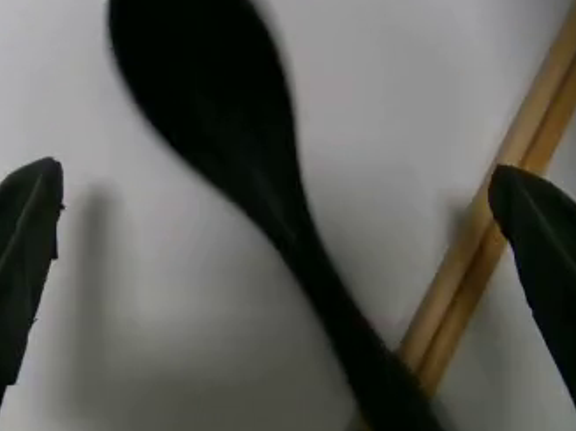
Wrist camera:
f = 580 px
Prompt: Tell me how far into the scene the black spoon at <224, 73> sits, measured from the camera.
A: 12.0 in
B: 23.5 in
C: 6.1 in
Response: C

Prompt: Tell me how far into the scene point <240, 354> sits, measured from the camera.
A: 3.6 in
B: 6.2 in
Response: B

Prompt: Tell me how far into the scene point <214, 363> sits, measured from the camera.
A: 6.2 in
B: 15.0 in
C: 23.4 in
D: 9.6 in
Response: A

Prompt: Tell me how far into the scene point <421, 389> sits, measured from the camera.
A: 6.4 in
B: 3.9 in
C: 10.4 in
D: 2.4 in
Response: A

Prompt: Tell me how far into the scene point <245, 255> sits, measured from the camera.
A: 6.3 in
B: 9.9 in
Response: A

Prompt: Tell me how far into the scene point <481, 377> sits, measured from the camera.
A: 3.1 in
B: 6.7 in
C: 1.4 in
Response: B

